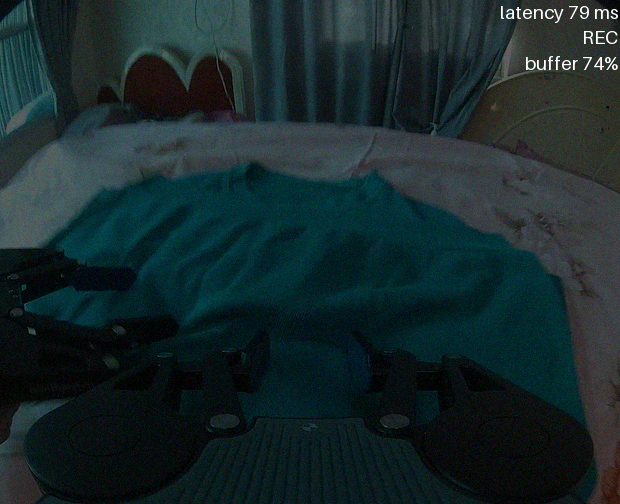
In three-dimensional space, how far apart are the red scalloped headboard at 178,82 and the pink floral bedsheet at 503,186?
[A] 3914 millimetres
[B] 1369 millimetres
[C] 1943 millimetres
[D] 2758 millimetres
C
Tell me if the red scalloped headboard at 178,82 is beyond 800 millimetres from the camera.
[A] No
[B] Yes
B
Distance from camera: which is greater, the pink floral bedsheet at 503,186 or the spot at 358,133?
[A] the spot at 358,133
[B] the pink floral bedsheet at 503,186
A
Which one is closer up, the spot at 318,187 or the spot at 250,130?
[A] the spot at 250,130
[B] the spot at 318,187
B
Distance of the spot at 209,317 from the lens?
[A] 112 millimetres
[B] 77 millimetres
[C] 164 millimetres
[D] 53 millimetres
C
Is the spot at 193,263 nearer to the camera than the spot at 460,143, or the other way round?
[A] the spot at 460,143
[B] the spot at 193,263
B
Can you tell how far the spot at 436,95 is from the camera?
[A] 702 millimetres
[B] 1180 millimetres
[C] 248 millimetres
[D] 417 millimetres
B
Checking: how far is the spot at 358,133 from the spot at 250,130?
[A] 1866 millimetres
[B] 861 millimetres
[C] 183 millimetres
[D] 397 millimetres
C
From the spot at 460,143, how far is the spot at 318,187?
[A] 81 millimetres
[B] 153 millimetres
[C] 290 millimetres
C
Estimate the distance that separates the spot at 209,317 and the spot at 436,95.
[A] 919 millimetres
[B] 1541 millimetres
B
